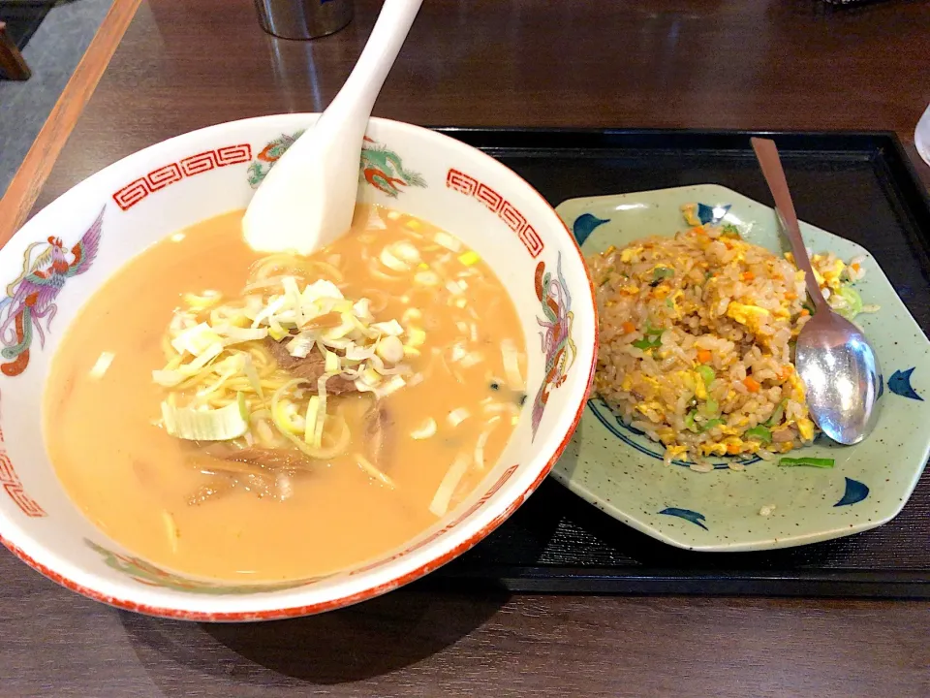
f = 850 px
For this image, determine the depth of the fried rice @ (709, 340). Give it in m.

Roughly 0.382 m

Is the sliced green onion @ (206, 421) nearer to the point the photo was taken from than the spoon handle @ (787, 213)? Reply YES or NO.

YES

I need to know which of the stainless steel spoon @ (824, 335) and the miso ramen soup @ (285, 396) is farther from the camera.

The stainless steel spoon

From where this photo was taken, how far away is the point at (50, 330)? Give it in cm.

Roughly 32.7 cm

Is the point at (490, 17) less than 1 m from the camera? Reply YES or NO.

YES

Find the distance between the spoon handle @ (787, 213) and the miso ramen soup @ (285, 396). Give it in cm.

Roughly 26.3 cm

